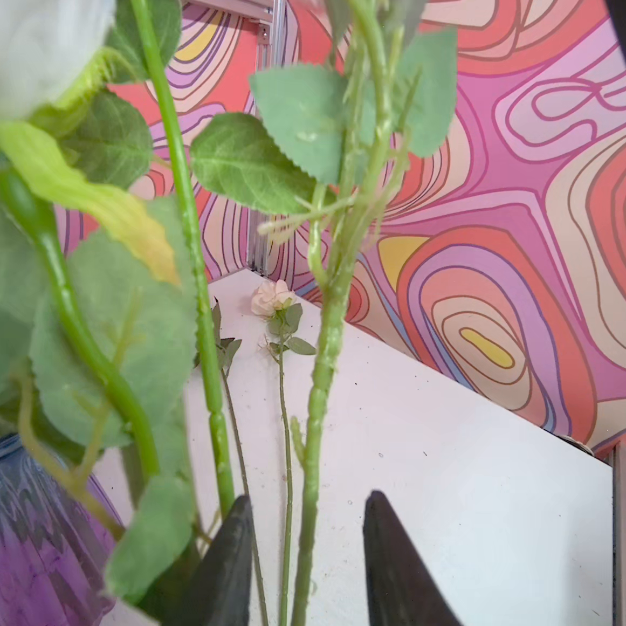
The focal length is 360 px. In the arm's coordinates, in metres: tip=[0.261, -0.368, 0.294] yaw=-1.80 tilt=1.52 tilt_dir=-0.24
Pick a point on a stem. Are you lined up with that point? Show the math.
Stem: pixel (265, 618)
Where the gripper would land if lowered vertically: below the image
Offset right in the image: about 0.007 m
Offset up in the image: about 0.089 m
Image right, in the arm's axes = (cos(yaw), sin(yaw)) = (cos(-1.80), sin(-1.80)) = (-0.227, -0.974)
Image up, in the arm's axes = (-sin(yaw), cos(yaw)) = (0.974, -0.227)
Move = offset right * image right + offset up * image up = 0.007 * (-0.227, -0.974) + 0.089 * (0.974, -0.227) = (0.085, -0.027) m
New position = tip + move = (0.261, -0.368) + (0.085, -0.027) = (0.346, -0.395) m
Length of the move = sqrt(0.085^2 + (-0.027)^2) = 0.089 m
Lined up (within 0.02 m)? 0.089 >= 0.02, so no
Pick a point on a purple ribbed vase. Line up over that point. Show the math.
Purple ribbed vase: pixel (27, 547)
Where the gripper would land if lowered vertically: below the image
Offset right in the image: about -0.147 m
Offset up in the image: about 0.071 m
Image right, in the arm's axes = (cos(yaw), sin(yaw)) = (cos(-1.80), sin(-1.80)) = (-0.227, -0.974)
Image up, in the arm's axes = (-sin(yaw), cos(yaw)) = (0.974, -0.227)
Move = offset right * image right + offset up * image up = -0.147 * (-0.227, -0.974) + 0.071 * (0.974, -0.227) = (0.103, 0.127) m
New position = tip + move = (0.261, -0.368) + (0.103, 0.127) = (0.364, -0.241) m
Length of the move = sqrt(0.103^2 + 0.127^2) = 0.164 m
Lined up to begin with (within 0.02 m)? 0.164 >= 0.02, so no
